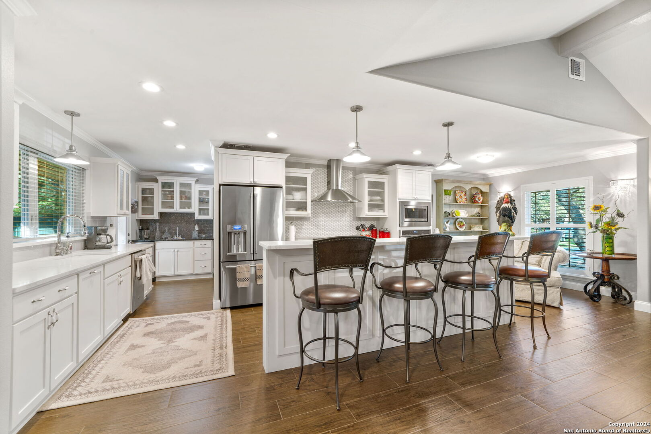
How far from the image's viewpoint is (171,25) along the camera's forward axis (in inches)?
69.0

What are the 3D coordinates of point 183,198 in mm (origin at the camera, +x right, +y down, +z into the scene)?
(-3342, -442, 6719)

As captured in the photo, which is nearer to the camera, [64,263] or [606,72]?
[64,263]

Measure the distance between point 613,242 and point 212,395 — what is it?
5.99 m

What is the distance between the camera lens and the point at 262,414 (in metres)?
1.84

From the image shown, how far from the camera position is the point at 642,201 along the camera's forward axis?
3959mm

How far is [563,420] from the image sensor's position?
68.7 inches

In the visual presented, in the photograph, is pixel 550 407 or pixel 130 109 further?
pixel 130 109

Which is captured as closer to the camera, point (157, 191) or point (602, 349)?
point (602, 349)

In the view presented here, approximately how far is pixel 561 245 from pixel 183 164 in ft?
25.4

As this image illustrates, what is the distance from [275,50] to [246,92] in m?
0.74

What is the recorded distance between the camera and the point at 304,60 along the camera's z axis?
2172 millimetres

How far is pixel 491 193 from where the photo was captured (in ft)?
23.4

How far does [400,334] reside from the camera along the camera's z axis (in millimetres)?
2805

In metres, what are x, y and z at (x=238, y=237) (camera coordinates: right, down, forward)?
(-1.32, 0.31, 4.33)

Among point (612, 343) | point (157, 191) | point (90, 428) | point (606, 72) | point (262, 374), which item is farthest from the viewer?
point (157, 191)

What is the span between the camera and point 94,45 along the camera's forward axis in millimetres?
1945

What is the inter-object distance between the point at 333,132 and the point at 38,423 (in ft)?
12.3

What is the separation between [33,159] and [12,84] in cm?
187

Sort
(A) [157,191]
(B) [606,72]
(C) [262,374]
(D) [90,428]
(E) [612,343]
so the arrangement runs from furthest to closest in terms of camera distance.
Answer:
1. (A) [157,191]
2. (B) [606,72]
3. (E) [612,343]
4. (C) [262,374]
5. (D) [90,428]

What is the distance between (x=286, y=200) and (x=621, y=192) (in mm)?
5673

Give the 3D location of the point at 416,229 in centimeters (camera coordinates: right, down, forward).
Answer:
(186, 26, 580)

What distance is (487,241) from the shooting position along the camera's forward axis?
2.53 metres
